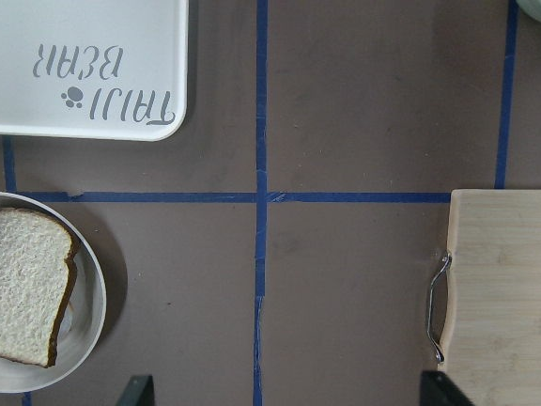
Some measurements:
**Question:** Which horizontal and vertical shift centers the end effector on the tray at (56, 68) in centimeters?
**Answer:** left: 19.6 centimetres, up: 18.3 centimetres

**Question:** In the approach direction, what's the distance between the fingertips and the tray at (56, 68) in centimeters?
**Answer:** 26.6 centimetres

